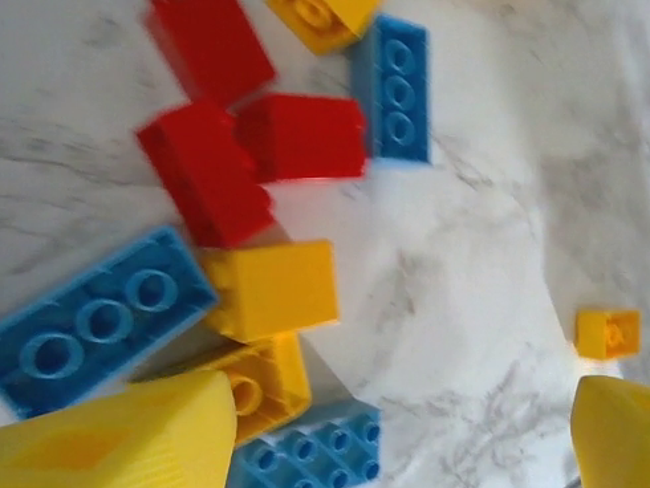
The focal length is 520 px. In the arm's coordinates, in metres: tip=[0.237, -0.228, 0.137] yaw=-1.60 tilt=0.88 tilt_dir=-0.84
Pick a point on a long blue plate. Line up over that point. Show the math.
Long blue plate: at (89, 334)
Where the gripper would land: (186, 329)
Offset right in the picture ≈ -0.033 m
Offset up in the picture ≈ 0.003 m
Picture right, in the arm's axes = (cos(yaw), sin(yaw)) = (cos(-1.60), sin(-1.60)) = (-0.029, -1.000)
Picture up, in the arm's axes = (-sin(yaw), cos(yaw)) = (1.000, -0.029)
Move = offset right * picture right + offset up * picture up = -0.033 * (-0.029, -1.000) + 0.003 * (1.000, -0.029) = (0.004, 0.033) m
Target = tip + move = (0.237, -0.228) + (0.004, 0.033) = (0.241, -0.195) m
Distance to move = sqrt(0.004^2 + 0.033^2) = 0.033 m
Lined up already (within 0.02 m)? 0.033 >= 0.02, so no
